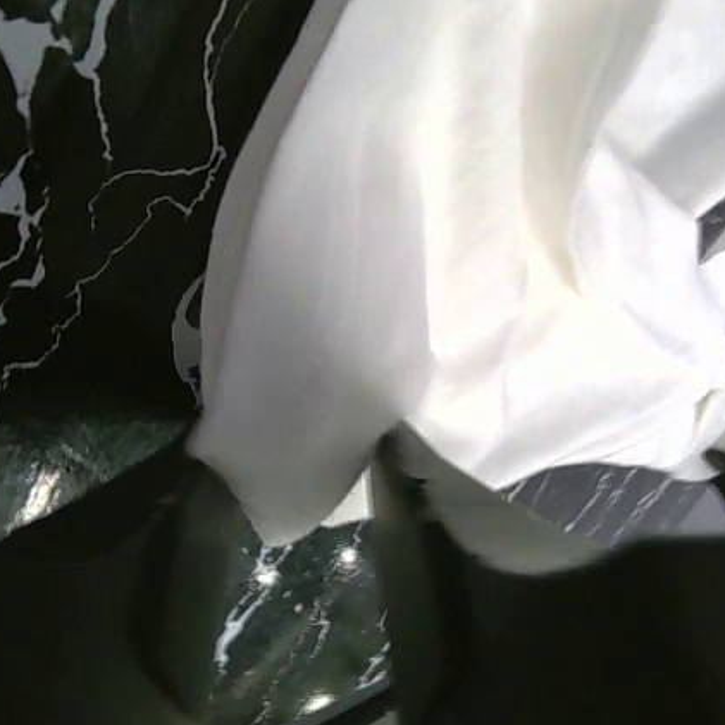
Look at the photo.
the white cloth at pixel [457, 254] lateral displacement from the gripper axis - 3.4 cm right
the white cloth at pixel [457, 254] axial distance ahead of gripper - 2.7 cm
